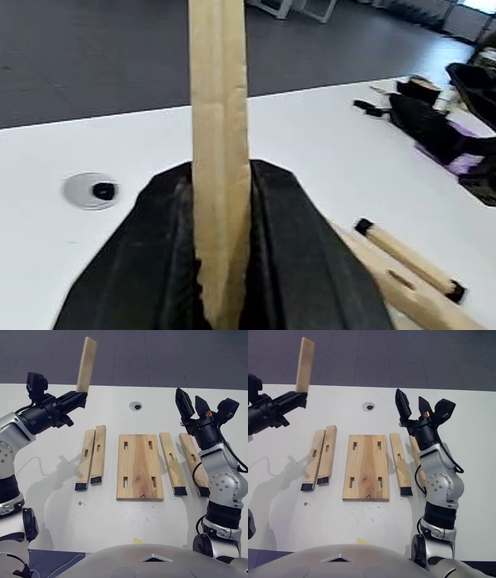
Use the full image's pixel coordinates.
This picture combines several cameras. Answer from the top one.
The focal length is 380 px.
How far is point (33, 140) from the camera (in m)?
0.440
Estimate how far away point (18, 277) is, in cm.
29.2
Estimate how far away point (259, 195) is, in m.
0.073
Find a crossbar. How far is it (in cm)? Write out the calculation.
Pixel: (217, 98)
Opposite edges: (191, 103), (246, 101)
Size in pixels = √((246 − 191)² + (103 − 101)²) = 55 px
Actual size ≈ 1.1 cm
Depth = focal length × actual size ÷ size in pixels = 380 × 1.1 ÷ 55 = 7.6 cm
